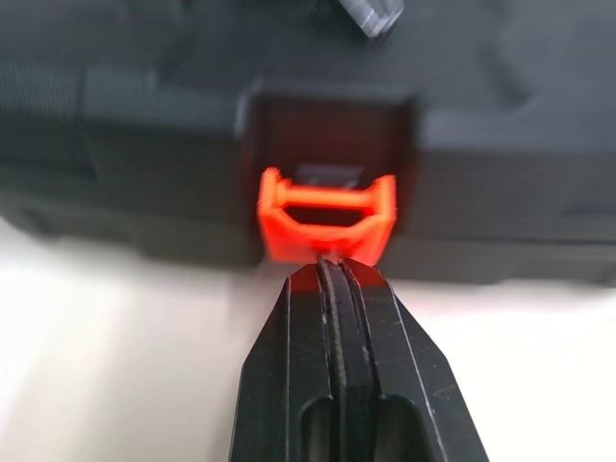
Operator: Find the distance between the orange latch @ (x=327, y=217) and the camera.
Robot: Approximately 9 cm.
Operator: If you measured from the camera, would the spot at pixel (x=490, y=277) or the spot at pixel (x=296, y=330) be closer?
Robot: The spot at pixel (x=296, y=330).
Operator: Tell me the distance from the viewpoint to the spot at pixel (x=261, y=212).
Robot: Approximately 8 cm.
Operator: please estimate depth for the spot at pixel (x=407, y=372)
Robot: Approximately 6 cm.
